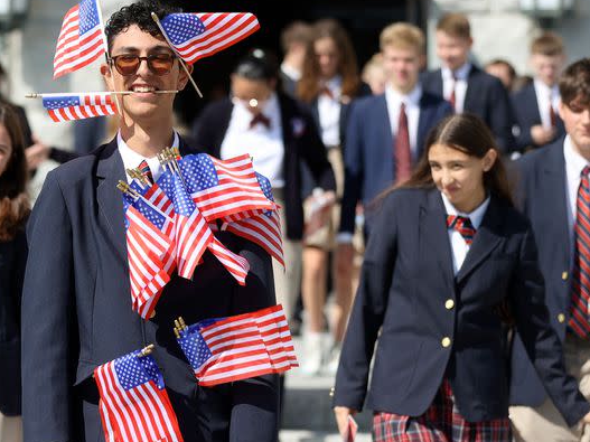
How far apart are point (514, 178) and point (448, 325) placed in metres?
1.10

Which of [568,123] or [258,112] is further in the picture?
[258,112]

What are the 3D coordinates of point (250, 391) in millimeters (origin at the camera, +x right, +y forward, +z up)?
(-107, 7093, -408)

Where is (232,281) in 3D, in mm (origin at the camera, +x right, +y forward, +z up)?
(-153, 7202, -147)

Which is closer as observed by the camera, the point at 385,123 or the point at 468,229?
the point at 468,229

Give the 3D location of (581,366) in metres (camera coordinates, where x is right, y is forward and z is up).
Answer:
(1.08, 11.15, -0.55)

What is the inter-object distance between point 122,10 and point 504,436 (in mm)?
3352

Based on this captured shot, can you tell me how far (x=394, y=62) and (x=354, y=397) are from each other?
5.54 m

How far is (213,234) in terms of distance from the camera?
7.20 m

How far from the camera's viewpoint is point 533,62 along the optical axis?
58.5 feet

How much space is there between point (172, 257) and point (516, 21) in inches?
526

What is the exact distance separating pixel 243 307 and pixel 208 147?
9299 millimetres

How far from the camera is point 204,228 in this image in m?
7.13

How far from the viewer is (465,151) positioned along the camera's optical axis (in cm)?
1033

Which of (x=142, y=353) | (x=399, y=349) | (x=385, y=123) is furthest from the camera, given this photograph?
(x=385, y=123)

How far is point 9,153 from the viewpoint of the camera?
1076 centimetres

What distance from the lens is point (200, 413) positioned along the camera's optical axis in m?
7.06

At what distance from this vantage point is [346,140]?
15554 millimetres

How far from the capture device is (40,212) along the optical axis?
717cm

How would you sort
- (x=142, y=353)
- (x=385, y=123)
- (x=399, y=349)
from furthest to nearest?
1. (x=385, y=123)
2. (x=399, y=349)
3. (x=142, y=353)

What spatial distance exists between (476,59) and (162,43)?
42.9 ft

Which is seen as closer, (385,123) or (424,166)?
(424,166)

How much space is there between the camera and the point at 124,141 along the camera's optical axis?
7310 mm
